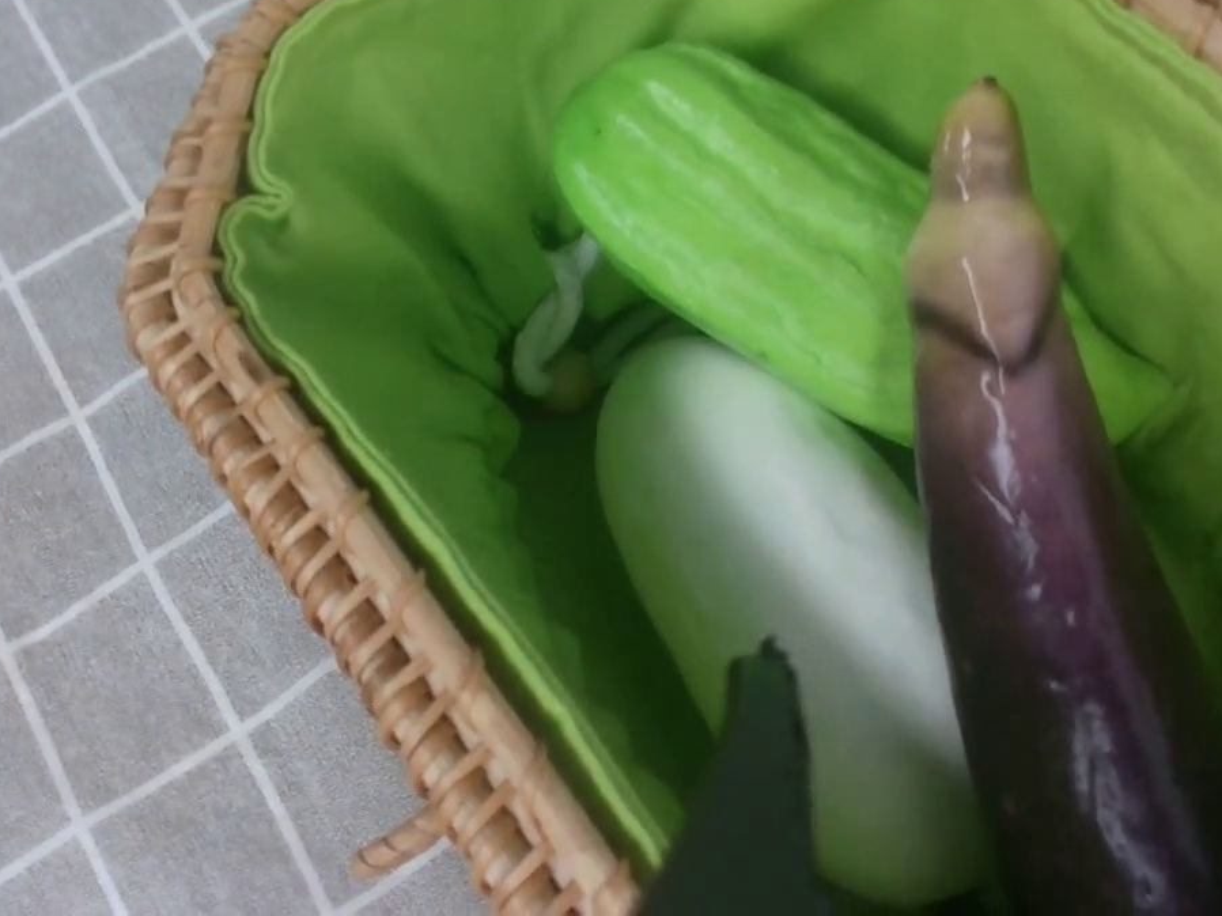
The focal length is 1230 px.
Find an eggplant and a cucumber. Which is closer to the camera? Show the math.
Eggplant: at (1131, 829), depth: about 16.2 cm
Cucumber: at (751, 211), depth: about 23.7 cm
Compare the depths: 16.2 < 23.7
Closer: eggplant
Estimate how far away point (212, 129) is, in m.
0.193
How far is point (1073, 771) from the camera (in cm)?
16.7
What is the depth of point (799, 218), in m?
0.241
